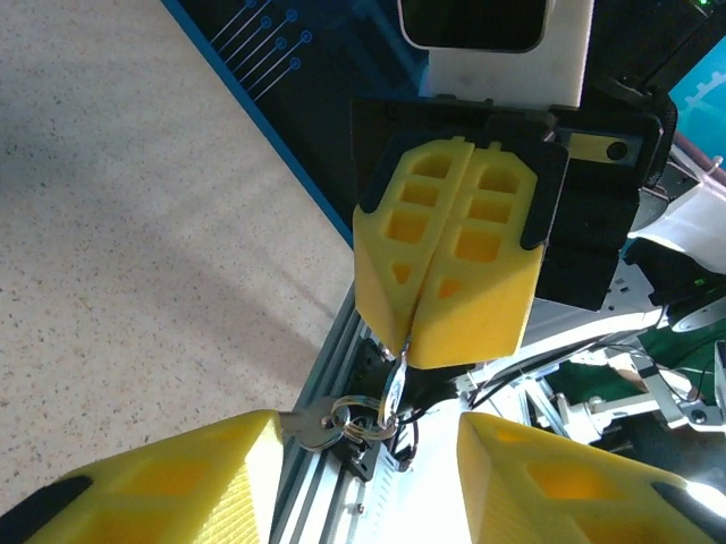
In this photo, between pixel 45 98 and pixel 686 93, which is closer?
pixel 45 98

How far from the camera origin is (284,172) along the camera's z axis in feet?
2.246

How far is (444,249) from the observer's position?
10.8 centimetres

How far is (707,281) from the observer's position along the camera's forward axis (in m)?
0.396

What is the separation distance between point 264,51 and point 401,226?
701mm

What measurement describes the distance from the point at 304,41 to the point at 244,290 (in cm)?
43.9

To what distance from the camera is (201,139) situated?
54.7cm

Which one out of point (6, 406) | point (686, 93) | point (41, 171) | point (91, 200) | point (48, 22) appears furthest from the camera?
point (686, 93)

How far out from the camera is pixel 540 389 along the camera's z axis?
1260mm

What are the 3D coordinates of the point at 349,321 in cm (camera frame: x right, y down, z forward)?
(-1.8, 7.1, 62.6)

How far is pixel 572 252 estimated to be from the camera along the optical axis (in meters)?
0.156

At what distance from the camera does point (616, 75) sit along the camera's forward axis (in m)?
0.185

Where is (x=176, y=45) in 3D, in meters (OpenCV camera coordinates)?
(-0.260, -0.315, 0.610)

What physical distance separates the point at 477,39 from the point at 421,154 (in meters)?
0.038

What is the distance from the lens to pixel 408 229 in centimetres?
11.7

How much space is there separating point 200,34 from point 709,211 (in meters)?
0.713

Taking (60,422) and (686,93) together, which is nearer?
(60,422)
